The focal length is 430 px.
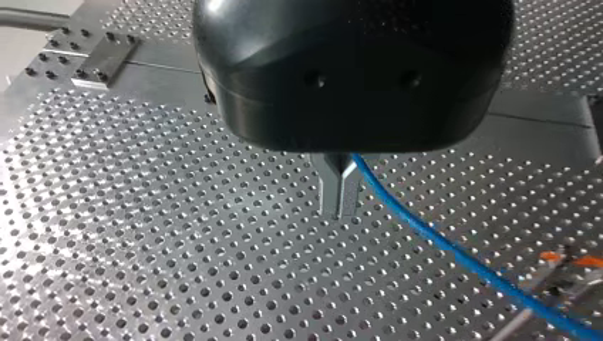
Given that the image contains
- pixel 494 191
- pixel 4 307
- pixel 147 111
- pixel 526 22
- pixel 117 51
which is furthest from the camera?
pixel 526 22

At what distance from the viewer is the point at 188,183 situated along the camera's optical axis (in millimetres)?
451

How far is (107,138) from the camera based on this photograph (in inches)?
19.30

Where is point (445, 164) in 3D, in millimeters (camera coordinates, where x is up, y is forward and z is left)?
(22, 466, -150)

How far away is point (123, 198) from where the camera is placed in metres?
0.44

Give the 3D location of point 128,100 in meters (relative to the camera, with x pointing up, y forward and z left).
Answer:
(0.102, 0.526, 0.216)

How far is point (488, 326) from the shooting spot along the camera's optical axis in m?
0.36

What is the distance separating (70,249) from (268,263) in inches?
7.33

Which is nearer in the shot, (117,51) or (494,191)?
(494,191)

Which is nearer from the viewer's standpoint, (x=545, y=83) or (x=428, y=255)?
(x=428, y=255)

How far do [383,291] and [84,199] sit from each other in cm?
30.9

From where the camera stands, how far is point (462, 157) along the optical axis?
47.2 cm

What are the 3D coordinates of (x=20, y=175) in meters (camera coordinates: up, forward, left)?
(0.009, 0.457, 0.302)

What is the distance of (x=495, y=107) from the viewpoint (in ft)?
1.70

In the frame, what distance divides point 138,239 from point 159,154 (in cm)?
10.4

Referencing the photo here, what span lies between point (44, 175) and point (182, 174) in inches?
5.77

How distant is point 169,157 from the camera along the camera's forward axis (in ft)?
1.55

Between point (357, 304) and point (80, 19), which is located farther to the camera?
point (80, 19)

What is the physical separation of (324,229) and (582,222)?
250mm

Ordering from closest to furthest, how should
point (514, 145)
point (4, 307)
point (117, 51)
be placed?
point (4, 307)
point (514, 145)
point (117, 51)

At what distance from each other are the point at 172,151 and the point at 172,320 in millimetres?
194

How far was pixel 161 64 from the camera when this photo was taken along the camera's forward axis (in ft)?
1.86

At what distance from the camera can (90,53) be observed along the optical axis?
57.5 centimetres
